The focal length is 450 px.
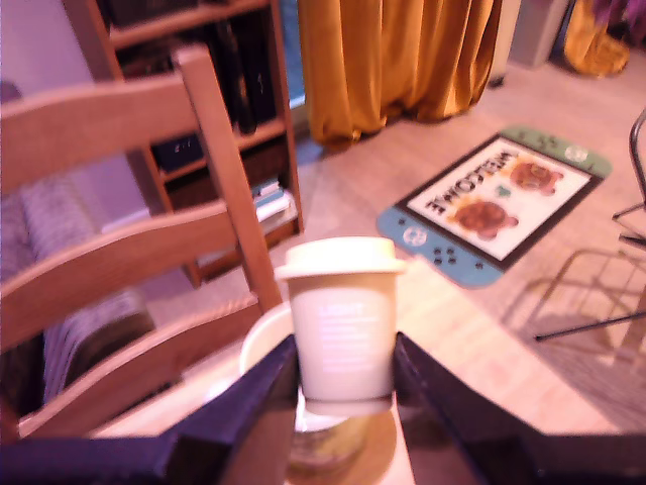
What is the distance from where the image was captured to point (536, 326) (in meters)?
1.228

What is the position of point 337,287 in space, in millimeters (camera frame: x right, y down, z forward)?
(3, 10, 108)

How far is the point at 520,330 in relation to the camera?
1.221 metres

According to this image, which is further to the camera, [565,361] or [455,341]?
[565,361]

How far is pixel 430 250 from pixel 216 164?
1092mm

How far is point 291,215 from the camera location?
146.1cm

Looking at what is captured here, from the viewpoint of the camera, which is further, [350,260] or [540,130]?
[540,130]

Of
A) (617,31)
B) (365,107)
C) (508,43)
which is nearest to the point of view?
(365,107)

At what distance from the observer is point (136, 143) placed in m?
0.411

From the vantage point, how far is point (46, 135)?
1.215 ft

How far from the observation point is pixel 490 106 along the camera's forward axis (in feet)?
6.845

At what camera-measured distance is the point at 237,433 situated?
0.077 metres

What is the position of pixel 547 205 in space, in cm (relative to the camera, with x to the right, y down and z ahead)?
(75.7, -14.0, 156.9)

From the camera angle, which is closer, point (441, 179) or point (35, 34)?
point (35, 34)

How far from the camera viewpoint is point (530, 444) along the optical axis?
0.054 meters

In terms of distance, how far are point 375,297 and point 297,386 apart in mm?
30

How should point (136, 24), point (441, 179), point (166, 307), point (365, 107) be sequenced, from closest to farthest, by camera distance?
point (136, 24) → point (166, 307) → point (441, 179) → point (365, 107)

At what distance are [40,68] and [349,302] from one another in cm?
128.3

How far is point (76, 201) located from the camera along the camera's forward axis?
2.423ft

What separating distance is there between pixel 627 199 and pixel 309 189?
3.635ft

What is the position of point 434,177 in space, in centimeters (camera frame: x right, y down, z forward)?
(40.7, -26.1, 171.9)

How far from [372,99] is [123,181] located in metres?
0.986

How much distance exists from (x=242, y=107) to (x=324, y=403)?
1.190 m
